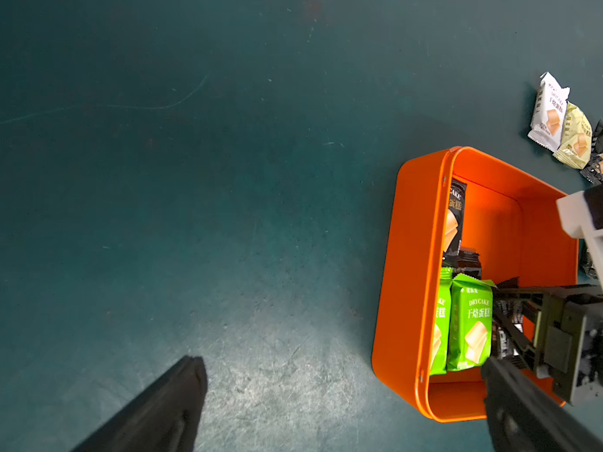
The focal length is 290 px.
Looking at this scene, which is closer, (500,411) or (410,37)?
(500,411)

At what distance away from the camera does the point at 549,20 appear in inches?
12.97

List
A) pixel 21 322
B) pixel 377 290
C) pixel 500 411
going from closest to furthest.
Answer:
pixel 500 411 → pixel 21 322 → pixel 377 290

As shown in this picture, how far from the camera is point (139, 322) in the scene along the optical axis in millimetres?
184

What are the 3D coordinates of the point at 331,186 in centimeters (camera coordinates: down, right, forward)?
(-2.9, 2.4, 22.3)

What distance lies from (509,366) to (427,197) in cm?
13.9

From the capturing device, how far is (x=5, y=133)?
0.167m

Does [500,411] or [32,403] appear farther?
[32,403]

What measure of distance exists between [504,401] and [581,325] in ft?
0.514

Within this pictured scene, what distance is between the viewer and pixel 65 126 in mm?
174

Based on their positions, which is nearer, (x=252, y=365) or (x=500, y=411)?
(x=500, y=411)

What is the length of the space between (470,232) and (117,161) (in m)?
0.283

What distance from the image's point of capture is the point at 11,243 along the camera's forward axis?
167 mm

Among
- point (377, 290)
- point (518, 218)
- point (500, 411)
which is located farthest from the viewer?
point (518, 218)

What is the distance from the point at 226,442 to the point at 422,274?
6.29 inches

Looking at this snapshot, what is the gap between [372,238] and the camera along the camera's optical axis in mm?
234

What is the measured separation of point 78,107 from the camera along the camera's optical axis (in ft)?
0.576

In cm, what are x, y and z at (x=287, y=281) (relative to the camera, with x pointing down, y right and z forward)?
(3.6, -0.8, 21.2)

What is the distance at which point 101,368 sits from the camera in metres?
0.178

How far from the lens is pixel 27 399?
0.169 metres

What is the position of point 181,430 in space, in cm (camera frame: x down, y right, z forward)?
(5.2, -3.2, 8.8)

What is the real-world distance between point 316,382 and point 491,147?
0.898 feet

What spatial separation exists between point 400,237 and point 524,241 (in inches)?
6.99
